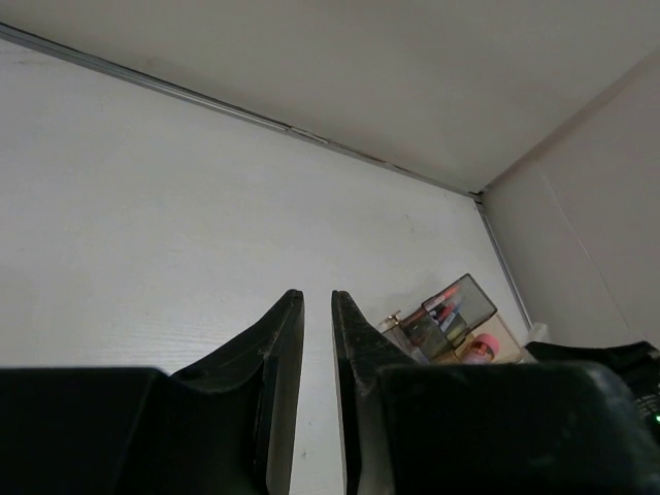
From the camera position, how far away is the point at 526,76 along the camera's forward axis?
0.732m

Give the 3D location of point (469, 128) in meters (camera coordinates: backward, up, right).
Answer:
(-0.824, 0.256, 0.281)

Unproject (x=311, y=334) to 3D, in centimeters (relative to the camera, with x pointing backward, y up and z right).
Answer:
(-52.9, -10.6, -2.7)

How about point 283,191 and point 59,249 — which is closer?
point 59,249

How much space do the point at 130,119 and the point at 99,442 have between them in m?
0.599

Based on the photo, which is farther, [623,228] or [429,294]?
[623,228]

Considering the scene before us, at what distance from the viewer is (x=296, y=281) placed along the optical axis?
559 millimetres

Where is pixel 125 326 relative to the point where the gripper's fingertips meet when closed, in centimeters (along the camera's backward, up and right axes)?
(-25.9, -5.8, -20.6)

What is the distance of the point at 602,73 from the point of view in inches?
29.83

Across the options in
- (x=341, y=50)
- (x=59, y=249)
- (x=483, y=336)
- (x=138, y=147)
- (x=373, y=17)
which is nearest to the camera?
(x=59, y=249)

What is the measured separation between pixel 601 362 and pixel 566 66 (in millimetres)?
563

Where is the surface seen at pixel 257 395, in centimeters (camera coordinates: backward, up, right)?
(-6.4, -2.3, -1.2)

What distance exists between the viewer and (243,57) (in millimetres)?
604

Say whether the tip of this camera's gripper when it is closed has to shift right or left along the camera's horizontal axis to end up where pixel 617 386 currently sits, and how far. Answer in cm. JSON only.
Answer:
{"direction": "right", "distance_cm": 2.9}

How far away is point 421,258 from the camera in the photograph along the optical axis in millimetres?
741

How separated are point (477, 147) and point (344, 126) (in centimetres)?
31.8

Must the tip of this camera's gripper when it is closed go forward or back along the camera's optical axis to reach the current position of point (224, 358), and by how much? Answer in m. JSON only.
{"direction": "back", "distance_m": 0.066}

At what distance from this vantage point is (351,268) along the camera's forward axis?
629mm

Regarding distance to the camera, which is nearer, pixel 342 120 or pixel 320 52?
pixel 320 52

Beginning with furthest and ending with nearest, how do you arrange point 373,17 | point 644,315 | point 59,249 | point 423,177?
point 423,177, point 644,315, point 373,17, point 59,249

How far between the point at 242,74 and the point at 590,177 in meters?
0.711

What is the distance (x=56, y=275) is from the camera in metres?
0.397

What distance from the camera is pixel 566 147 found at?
2.864 ft

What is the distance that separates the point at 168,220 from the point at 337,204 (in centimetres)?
28.8

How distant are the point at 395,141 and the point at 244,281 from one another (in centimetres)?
46.8

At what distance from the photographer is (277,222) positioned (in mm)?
592

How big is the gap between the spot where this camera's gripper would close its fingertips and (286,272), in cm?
41.0
